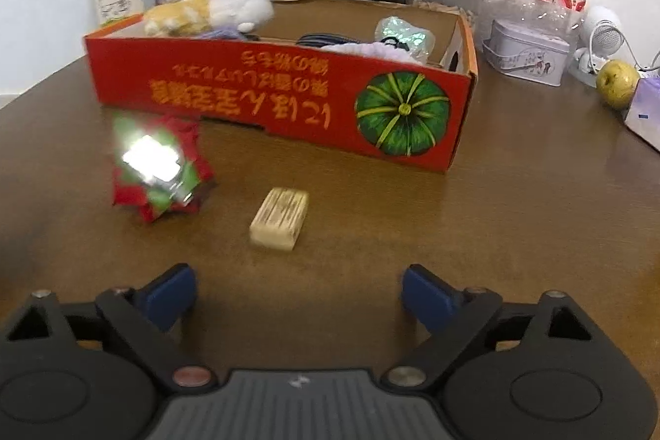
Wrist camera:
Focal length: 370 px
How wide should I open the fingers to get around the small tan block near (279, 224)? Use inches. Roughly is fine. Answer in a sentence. The span of the small tan block near (279, 224) from edge to edge is 1 inch.
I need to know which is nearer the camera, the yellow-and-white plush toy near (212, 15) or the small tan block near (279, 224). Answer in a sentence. Measured from the camera, the closer of the yellow-and-white plush toy near (212, 15) and the small tan block near (279, 224) is the small tan block.
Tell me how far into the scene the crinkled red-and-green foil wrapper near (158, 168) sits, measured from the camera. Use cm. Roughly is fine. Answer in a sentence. The z-distance from the camera to the crinkled red-and-green foil wrapper near (158, 168) is 18 centimetres.
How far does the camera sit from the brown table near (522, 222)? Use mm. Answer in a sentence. In camera coordinates, the brown table near (522, 222) has a depth of 195 millimetres.
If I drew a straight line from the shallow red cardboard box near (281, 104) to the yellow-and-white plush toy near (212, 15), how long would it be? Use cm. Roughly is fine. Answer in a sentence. Measured in 3D, the distance from the shallow red cardboard box near (281, 104) to the yellow-and-white plush toy near (212, 15) is 18 centimetres.
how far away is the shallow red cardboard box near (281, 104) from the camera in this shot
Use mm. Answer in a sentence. The shallow red cardboard box near (281, 104) sits 246 millimetres from the camera.
